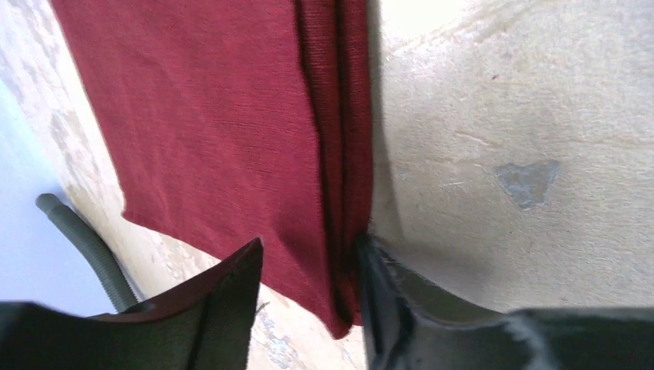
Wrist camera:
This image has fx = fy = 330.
Out of the spot at (85, 227) and the spot at (113, 176), the one further from the camera is the spot at (85, 227).
Out of the spot at (550, 227) and the spot at (62, 32), the one further from the camera is the spot at (62, 32).
Out of the spot at (83, 133) and the spot at (207, 142), the one further from the camera is the spot at (83, 133).
The spot at (47, 65) lies at roughly 0.29 m from the camera.
The spot at (83, 133) and the spot at (62, 32) sit about 0.09 m from each other.
The spot at (85, 227) and the spot at (113, 176) sit about 0.16 m from each other.
